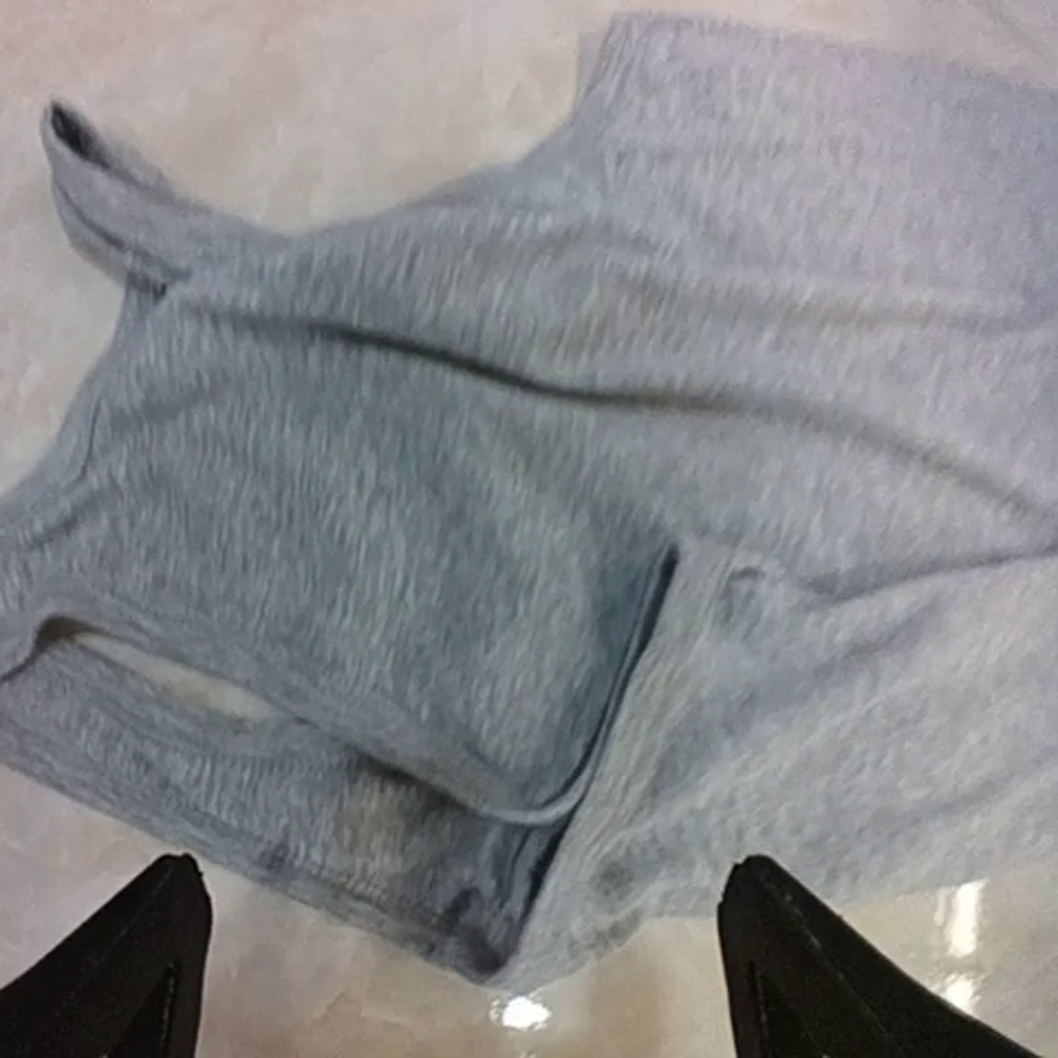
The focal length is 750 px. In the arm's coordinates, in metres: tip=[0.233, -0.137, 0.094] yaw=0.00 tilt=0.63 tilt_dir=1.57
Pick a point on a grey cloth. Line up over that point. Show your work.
Grey cloth: at (666, 501)
Going straight down, the gripper lands at: (466, 794)
Offset right in the picture ≈ 0.054 m
Offset up in the picture ≈ 0.076 m
Picture right, in the arm's axes = (cos(yaw), sin(yaw)) = (cos(0.00), sin(0.00)) = (1.000, 0.000)
Picture up, in the arm's axes = (-sin(yaw), cos(yaw)) = (0.000, 1.000)
Move = offset right * picture right + offset up * picture up = 0.054 * (1.000, 0.000) + 0.076 * (0.000, 1.000) = (0.054, 0.076) m
New position = tip + move = (0.233, -0.137) + (0.054, 0.076) = (0.287, -0.061) m
Length of the move = sqrt(0.054^2 + 0.076^2) = 0.093 m
Lined up before the move (within 0.02 m)? 0.093 >= 0.02, so no
